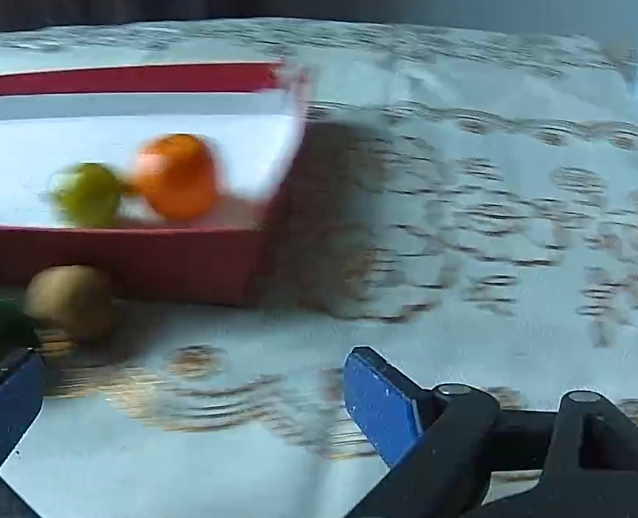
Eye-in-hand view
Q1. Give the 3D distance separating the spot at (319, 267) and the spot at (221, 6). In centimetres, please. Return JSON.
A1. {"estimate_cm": 115.8}

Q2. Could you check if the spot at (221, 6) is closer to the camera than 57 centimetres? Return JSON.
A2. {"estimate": false}

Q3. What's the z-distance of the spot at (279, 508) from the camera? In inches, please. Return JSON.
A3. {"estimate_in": 6.2}

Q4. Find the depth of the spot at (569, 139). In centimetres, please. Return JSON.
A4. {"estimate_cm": 35.9}

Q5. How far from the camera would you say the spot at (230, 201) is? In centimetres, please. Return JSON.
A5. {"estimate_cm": 28.7}

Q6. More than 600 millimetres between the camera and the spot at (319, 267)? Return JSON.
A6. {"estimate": false}

